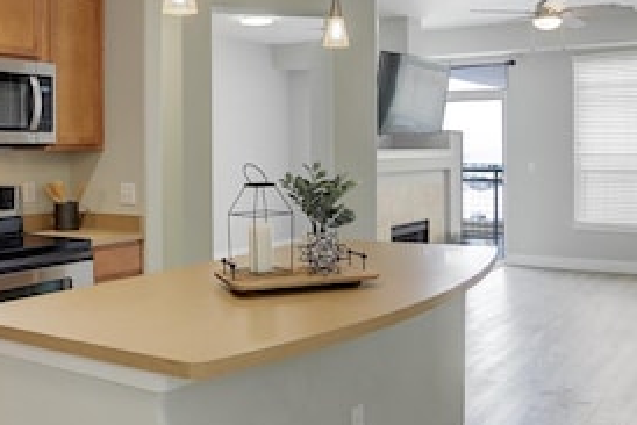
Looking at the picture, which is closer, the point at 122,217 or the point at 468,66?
the point at 122,217

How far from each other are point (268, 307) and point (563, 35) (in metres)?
6.66

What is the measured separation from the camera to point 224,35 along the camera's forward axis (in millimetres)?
8354

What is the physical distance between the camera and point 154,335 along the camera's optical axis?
5.98 ft

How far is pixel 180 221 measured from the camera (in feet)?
16.2

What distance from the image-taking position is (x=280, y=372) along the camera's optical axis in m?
2.15

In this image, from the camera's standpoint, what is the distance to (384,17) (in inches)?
288

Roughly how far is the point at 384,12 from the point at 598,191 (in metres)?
3.12

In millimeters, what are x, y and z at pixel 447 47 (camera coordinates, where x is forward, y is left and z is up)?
(8334, -1520, 1962)

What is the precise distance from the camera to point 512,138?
836 centimetres

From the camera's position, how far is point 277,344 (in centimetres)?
174

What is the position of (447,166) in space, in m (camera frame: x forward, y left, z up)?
(8.58, -1.54, 0.58)

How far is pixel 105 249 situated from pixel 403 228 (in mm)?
4412

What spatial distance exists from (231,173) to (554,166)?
3838mm

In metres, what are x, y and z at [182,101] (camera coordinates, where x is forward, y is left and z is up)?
(5.01, 0.96, 0.80)

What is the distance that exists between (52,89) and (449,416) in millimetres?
2616

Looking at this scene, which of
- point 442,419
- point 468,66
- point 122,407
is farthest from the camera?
point 468,66

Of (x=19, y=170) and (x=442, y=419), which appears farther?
(x=19, y=170)

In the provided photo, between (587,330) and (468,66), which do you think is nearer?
(587,330)

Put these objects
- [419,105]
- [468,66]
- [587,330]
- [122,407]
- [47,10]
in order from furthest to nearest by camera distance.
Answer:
[468,66]
[419,105]
[587,330]
[47,10]
[122,407]

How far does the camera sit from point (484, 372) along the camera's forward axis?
459 centimetres

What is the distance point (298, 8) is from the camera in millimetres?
5384

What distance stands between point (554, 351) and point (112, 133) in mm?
3268
